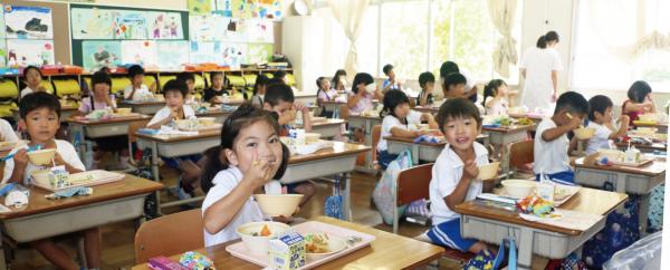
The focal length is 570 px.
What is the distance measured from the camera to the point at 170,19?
9469 mm

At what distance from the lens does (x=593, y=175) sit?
3.46 metres

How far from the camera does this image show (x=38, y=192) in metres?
2.61

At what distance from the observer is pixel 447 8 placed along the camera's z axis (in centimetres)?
939

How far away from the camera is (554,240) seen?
207 centimetres

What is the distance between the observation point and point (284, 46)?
11.3 metres

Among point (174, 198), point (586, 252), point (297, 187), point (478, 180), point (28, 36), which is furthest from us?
point (28, 36)

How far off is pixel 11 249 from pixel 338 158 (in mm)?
2023

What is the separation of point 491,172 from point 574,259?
24.4 inches

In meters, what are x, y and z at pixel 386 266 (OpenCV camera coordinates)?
(0.15, 0.37, 1.62)

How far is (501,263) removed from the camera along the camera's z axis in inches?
91.5

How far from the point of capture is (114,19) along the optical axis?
8.82 m

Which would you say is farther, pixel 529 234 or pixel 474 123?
pixel 474 123

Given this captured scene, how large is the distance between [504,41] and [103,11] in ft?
20.0

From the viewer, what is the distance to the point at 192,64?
9.78 metres

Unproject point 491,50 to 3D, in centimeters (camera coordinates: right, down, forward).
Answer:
(247, -133, 895)

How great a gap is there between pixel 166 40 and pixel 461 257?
8061mm

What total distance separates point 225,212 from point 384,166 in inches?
129

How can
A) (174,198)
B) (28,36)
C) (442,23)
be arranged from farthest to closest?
(442,23) → (28,36) → (174,198)

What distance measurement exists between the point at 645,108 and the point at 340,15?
6264mm

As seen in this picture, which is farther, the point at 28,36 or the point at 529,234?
the point at 28,36

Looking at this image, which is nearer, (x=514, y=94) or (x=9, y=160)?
(x=9, y=160)

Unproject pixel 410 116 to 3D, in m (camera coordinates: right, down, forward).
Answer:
(0.72, -0.18, 5.43)
